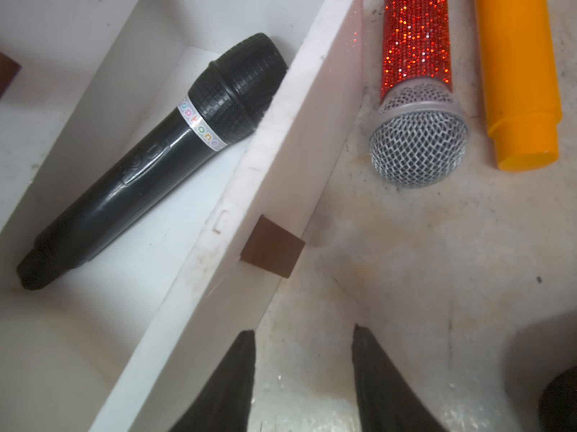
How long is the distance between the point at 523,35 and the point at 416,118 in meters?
0.089

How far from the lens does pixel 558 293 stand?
0.387ft

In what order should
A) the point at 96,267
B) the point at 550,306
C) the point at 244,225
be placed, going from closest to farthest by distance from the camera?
the point at 244,225, the point at 550,306, the point at 96,267

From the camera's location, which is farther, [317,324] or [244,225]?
[317,324]

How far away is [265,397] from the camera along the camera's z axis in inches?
5.83

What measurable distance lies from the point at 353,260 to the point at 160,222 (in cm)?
15.2

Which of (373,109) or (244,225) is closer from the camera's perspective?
(244,225)

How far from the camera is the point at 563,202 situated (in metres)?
0.126

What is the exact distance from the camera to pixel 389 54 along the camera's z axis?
0.464ft

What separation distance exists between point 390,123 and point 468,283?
0.094 m

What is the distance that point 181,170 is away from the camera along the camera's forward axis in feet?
0.581

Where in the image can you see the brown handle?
(272, 251)

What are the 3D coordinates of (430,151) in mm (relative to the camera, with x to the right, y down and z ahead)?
(70, -30, 115)

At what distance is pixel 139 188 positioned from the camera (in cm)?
17.4

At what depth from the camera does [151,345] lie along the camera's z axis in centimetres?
7.7

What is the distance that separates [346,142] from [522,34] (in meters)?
0.112

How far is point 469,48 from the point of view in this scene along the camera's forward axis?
0.164 meters

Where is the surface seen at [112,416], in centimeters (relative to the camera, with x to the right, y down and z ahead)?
(-5.4, 5.8, 7.9)
